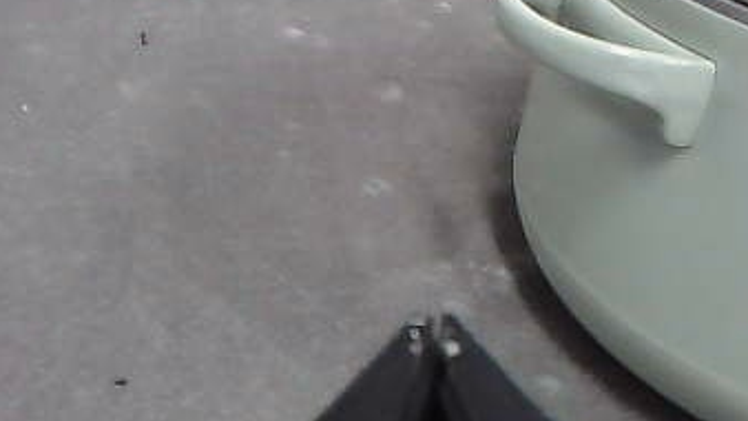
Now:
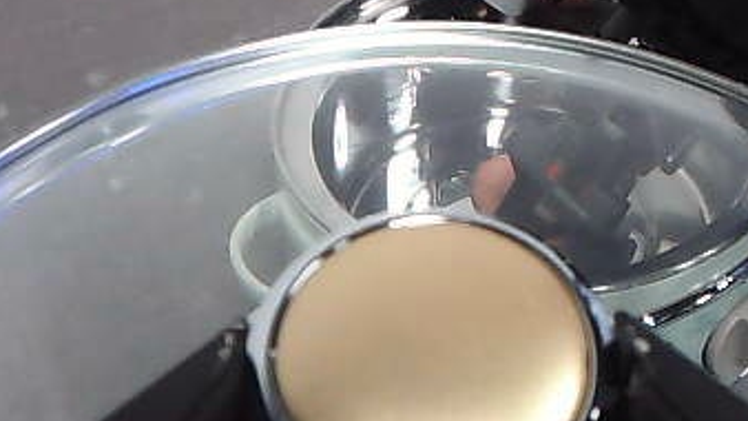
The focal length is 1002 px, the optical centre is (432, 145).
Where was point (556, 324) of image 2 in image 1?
moved
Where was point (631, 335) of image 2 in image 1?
on the gripper
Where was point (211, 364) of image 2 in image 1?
on the gripper
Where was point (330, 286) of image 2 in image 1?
moved
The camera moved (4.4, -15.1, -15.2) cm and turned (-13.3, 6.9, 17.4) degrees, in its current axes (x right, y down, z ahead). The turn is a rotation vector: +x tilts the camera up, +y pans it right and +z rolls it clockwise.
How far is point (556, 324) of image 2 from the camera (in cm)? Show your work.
Match in image 1: it moved, so can't triangulate
Estimated depth: about 11.3 cm
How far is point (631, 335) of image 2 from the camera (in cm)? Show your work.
Match in image 1: it moves with the camera, so can't triangulate
Estimated depth: about 12.1 cm
